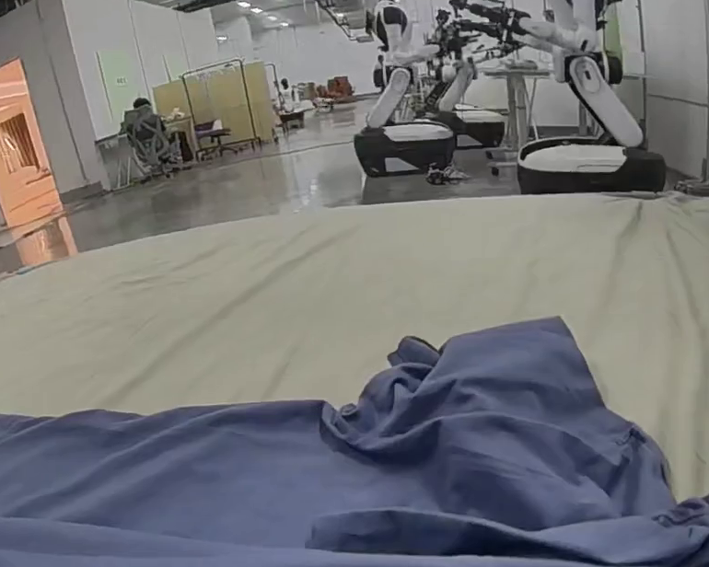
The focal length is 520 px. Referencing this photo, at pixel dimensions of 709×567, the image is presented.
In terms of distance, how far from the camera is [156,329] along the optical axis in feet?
1.906

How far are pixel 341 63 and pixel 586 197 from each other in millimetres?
7411

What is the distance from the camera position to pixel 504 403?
293 mm

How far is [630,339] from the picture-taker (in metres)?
0.425

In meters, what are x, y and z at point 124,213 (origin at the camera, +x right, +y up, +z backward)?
(-2.415, 0.860, -5.338)

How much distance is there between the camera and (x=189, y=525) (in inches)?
10.77

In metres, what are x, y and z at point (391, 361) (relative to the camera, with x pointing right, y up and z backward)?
(0.028, -0.058, -0.390)

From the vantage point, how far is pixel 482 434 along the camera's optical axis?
26.7 centimetres

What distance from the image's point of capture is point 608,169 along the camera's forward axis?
2254 millimetres

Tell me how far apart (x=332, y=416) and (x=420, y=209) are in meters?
0.647

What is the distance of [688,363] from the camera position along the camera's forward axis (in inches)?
14.86

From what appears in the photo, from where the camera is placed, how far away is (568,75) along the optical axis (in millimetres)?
2334

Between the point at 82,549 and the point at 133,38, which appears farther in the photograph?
the point at 133,38

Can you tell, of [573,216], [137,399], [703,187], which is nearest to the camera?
[137,399]

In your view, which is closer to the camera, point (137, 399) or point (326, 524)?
point (326, 524)

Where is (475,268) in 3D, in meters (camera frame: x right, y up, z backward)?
(0.142, 0.022, -0.618)

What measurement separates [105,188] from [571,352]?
7.641 meters

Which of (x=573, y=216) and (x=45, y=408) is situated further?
(x=573, y=216)

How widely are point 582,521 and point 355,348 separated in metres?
0.276

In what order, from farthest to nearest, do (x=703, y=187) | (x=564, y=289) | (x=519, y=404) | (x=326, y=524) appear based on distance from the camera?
1. (x=703, y=187)
2. (x=564, y=289)
3. (x=519, y=404)
4. (x=326, y=524)

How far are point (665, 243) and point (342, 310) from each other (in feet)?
1.543

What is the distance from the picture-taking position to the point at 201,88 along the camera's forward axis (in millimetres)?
7505

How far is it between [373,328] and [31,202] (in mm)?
8266
